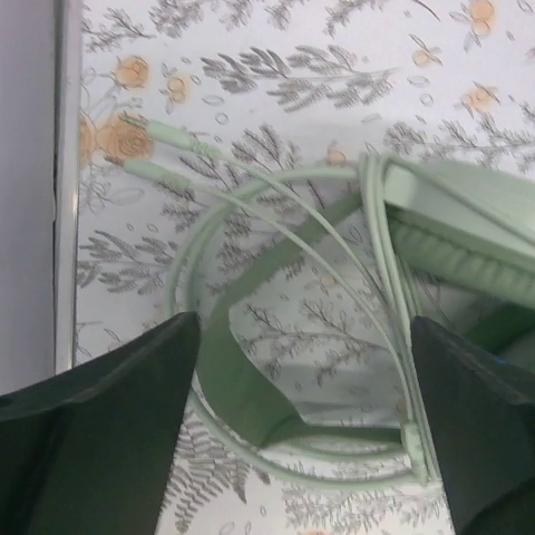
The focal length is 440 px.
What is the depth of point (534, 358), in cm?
17.1
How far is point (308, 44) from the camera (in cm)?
24.5
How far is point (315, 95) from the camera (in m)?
0.248
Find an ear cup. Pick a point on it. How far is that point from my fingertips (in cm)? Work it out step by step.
Where the fingertips would meet: pixel (303, 324), depth ≈ 14.9 cm
Ear cup: pixel (474, 270), depth ≈ 16.3 cm
Ahead = object depth − fingertip depth = 16.3 − 14.9 = 1.4 cm
Right of the fingertips ≈ 6.4 cm
Down from the fingertips ≈ -1.8 cm
Straight-line distance = √(ahead² + right² + down²) = √(1.4² + 6.4² + (-1.8)²) = 6.8 cm
